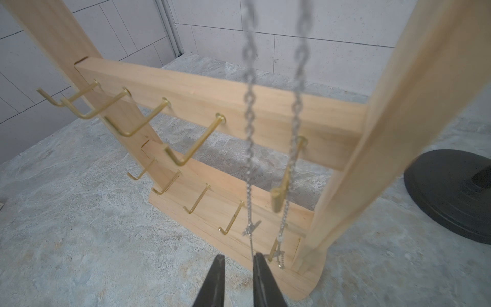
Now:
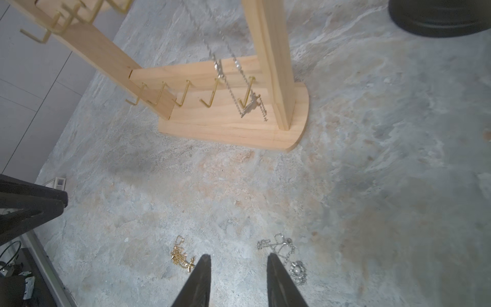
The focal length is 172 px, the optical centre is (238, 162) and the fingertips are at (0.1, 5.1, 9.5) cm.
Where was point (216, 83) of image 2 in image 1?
[241, 204]
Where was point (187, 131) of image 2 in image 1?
[181, 216]
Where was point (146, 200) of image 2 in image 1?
[94, 289]
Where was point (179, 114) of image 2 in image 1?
[178, 191]
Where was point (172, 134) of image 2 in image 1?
[162, 210]
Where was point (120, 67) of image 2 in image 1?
[138, 134]
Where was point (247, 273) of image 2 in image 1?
out of view
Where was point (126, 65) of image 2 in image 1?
[145, 135]
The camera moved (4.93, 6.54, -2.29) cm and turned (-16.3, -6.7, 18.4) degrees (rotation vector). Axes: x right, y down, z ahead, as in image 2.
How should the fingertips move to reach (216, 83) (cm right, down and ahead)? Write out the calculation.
Same point in image 1: (241, 204)
Lens distortion: small, but non-square pixels can throw off triangulation
Depth by eye ≈ 18.3 cm
Right of the camera ≈ -2.2 cm
Down from the camera ≈ -7.8 cm
Offset = (right, down, depth) − fingertips = (-2.2, -7.8, 18.3) − (0.1, 5.1, 9.5) = (-2.3, -12.9, 8.8) cm
Between the fingers? no
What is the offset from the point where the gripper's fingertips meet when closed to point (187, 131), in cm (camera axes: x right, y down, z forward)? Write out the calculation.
Same point in image 1: (181, 216)
Lens distortion: small, but non-square pixels can throw off triangulation
Depth by eye ≈ 28.5 cm
Right of the camera ≈ -8.4 cm
Down from the camera ≈ -4.7 cm
Offset = (right, down, depth) − fingertips = (-8.4, -4.7, 28.5) − (0.1, 5.1, 9.5) = (-8.5, -9.8, 19.0) cm
Between the fingers? no
